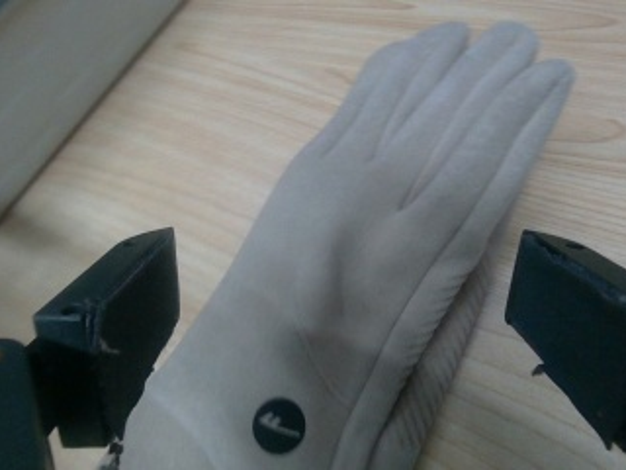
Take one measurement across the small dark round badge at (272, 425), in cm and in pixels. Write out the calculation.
True span ≈ 1.5 cm
Edge pixels: (253, 425), (304, 425)
Span in pixels = 304 - 253 = 51 px
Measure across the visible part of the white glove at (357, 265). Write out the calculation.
True span ≈ 7.2 cm
Edge pixels: (262, 213), (444, 313)
Span in pixels = sqrt((444 - 262)^2 + (313 - 213)^2) = 208 px
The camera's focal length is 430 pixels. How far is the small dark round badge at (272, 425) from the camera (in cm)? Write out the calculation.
Distance from the camera = focal length * true span / span in pixels = 430 * 1.5 / 51 = 12.6 cm
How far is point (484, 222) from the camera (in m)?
0.141
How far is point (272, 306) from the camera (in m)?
0.139
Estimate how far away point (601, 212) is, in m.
0.158
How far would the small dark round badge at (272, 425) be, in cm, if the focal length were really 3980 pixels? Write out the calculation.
Distance from the camera = focal length * true span / span in pixels = 3980 * 1.5 / 51 = 117.1 cm
